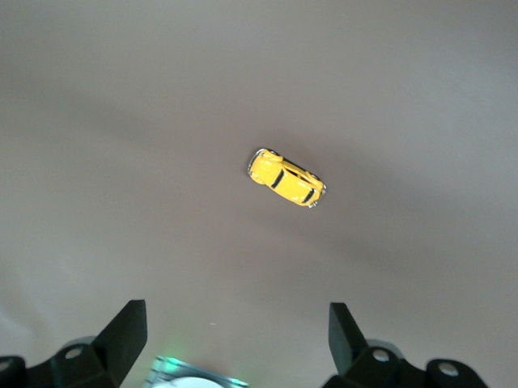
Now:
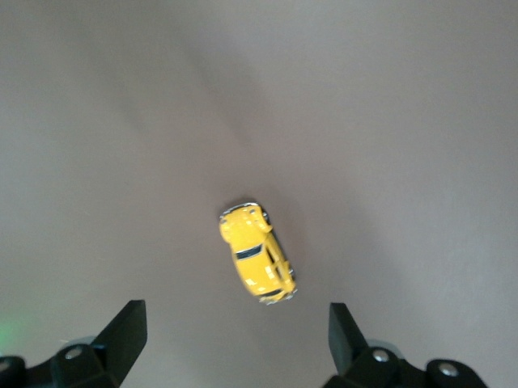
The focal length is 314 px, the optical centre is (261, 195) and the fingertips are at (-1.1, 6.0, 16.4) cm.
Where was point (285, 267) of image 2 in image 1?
[307, 174]
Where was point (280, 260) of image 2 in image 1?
[300, 172]
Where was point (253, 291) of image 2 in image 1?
[300, 203]
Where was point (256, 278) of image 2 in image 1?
[296, 192]
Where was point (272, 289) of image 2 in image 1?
[307, 192]
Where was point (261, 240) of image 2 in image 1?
[280, 166]
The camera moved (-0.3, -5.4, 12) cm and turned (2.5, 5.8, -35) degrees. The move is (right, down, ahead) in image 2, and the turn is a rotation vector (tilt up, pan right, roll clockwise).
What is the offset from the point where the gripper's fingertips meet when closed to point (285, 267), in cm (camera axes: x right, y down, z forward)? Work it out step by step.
Match in image 1: (307, 174)
Lens distortion: small
Corrected for the turn = (307, 174) rotated by (-2.5, -5.8, 35) degrees = (276, 208)
Disparity in y = 208 − 267 = -59 px
Pixels from centre = 208 − 195 = 13 px
Depth = (focal length × move down − pixels from centre × move ahead) / disparity = (314 × (-5.4) − 13 × 12) / (-59) = (-1695.6 − 156) / (-59) = -1851.6 / (-59) = 31.4 cm
Right of the camera = (x − centre x) × depth / focal length = (285 − 261) × 31.4 / 314 = 2.4 cm
Down from the camera = (y − centre y) × depth / focal length = (267 − 195) × 31.4 / 314 = 7.2 cm
Offset = (right, down, depth) − fingertips = (2.4, 7.2, 31.4) − (-1.1, 6.0, 16.4) = (3.5, 1.2, 15.0) cm
Would the fingertips close on that exact spot? no
